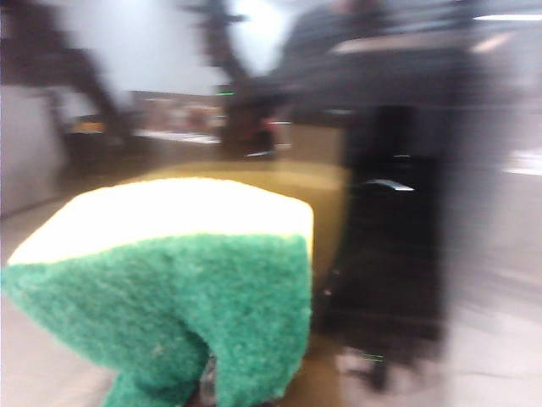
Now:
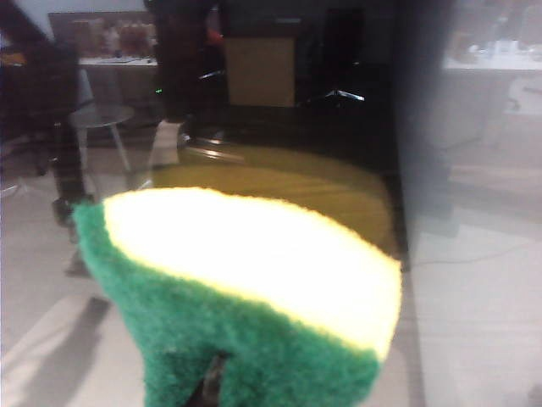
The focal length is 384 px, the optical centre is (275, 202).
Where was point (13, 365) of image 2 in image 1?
out of view
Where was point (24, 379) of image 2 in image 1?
out of view
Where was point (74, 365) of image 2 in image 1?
out of view
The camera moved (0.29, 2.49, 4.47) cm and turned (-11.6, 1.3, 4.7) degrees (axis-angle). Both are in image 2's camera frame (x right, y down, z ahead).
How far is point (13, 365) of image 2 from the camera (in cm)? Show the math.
Same point in image 1: out of view, so can't triangulate
Depth by eye ≈ 68.6 cm
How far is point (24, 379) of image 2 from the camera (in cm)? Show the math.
Same point in image 1: out of view, so can't triangulate
Depth by eye ≈ 66.2 cm
